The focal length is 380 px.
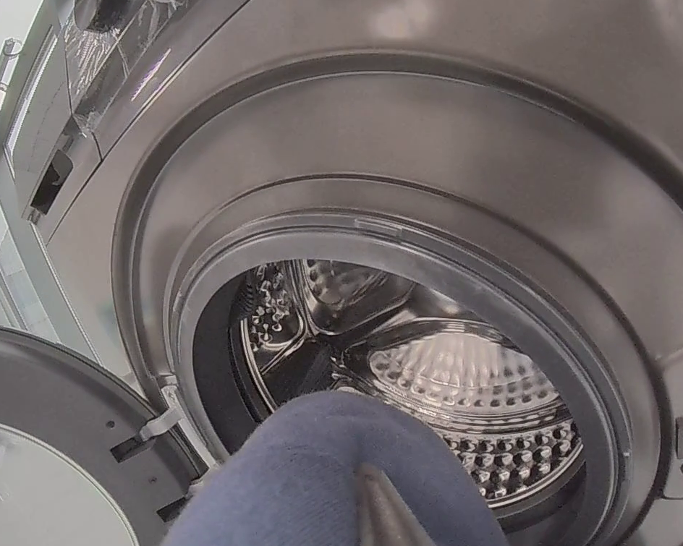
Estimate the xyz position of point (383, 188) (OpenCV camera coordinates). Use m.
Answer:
(0.018, -0.036, 0.157)

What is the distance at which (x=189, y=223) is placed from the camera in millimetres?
223

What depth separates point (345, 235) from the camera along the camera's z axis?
16.7 centimetres

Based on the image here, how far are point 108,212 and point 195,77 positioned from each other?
14.2cm

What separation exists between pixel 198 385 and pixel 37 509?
0.644 ft

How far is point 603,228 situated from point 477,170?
0.170ft

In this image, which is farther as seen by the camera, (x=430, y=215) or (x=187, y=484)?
(x=187, y=484)

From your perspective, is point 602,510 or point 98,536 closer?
point 602,510

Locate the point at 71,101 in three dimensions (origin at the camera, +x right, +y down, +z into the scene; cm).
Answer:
(-18.6, -11.8, 20.9)

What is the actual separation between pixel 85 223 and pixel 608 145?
0.34 metres

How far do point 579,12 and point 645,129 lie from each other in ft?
0.14

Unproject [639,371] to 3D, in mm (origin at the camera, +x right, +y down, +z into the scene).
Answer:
(127, 42, 133)

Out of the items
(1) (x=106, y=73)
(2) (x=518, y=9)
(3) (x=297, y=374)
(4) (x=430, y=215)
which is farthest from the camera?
(3) (x=297, y=374)

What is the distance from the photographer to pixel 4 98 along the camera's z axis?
5.563ft

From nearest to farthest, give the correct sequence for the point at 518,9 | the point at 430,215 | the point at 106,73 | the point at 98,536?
the point at 518,9 → the point at 430,215 → the point at 106,73 → the point at 98,536

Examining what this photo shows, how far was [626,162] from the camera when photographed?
0.346 ft

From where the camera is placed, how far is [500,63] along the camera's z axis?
0.362ft

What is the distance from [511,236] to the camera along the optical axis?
141mm

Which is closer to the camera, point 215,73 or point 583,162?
point 583,162

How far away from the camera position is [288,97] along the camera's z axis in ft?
0.51

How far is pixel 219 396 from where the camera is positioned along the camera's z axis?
318mm

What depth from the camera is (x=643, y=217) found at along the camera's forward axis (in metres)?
0.11

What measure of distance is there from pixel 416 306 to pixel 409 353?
0.09m
